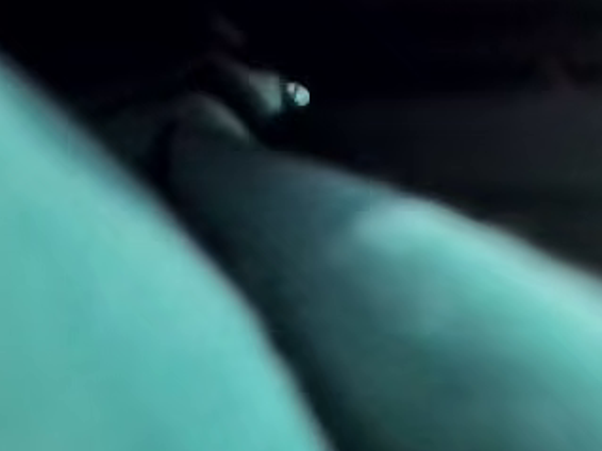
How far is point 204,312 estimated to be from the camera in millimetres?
38

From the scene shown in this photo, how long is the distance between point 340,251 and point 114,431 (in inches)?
0.98

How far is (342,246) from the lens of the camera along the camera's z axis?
0.048m

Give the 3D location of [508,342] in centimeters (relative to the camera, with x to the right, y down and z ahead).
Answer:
(1.4, 0.8, 4.0)

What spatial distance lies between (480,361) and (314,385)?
0.037ft

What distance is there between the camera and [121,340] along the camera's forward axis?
0.033 m

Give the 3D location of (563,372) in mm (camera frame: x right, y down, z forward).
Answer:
(16, 9, 36)

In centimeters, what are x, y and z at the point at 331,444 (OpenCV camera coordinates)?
(0.2, 1.5, 3.8)

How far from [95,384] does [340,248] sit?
0.96 inches

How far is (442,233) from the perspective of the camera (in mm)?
48

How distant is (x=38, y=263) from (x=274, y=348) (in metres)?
0.020

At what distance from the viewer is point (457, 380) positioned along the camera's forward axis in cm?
3.9

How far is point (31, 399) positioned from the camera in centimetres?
2.8

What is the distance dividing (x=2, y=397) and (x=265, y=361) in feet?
0.059

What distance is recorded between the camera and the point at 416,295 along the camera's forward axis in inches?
1.75

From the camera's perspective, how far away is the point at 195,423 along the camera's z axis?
3.2 cm

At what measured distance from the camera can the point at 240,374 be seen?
0.037 meters
